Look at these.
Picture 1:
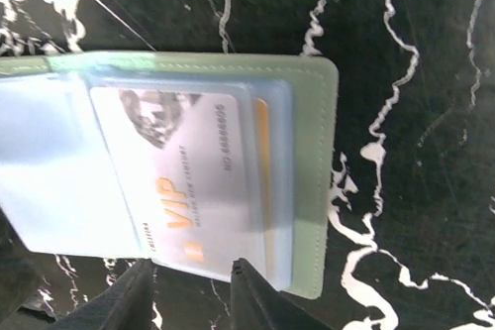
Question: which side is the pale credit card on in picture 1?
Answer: left

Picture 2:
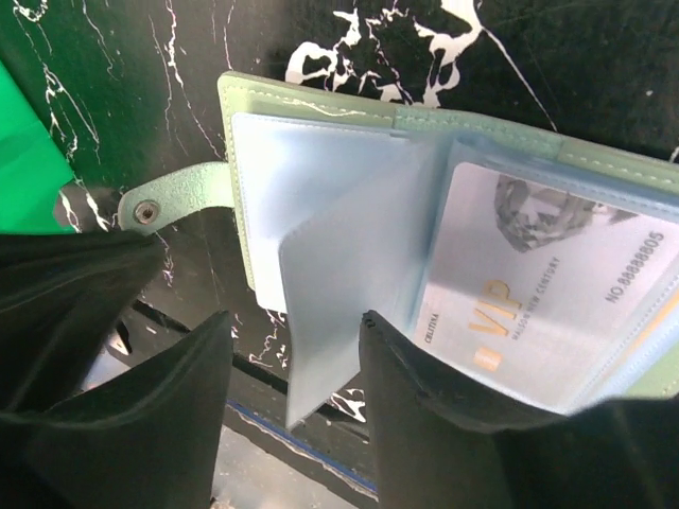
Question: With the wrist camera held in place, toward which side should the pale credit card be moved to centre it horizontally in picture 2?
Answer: left

